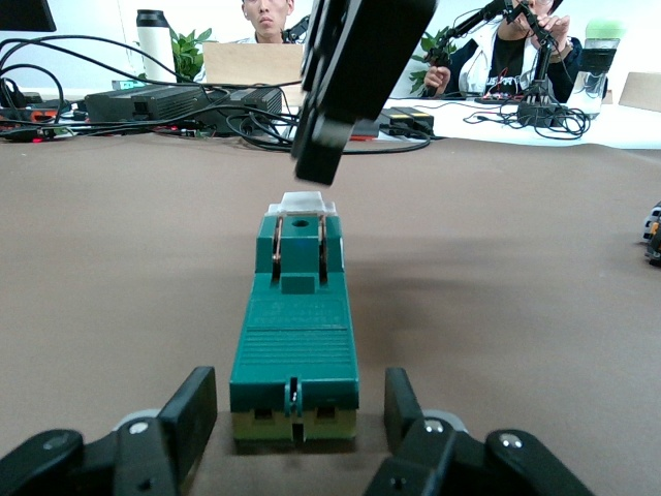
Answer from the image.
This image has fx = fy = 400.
distance between the surface at x=254, y=189 and the surface at x=68, y=465: 323mm
distance between the surface at x=97, y=464 and the surface at x=443, y=326: 158mm
distance between the surface at x=477, y=166 and the surface at x=595, y=318: 317mm
distance camera to the surface at x=477, y=166: 495mm
distant one of the surface at x=254, y=189, the surface at x=68, y=465: the surface at x=254, y=189
depth of the surface at x=443, y=326: 206mm
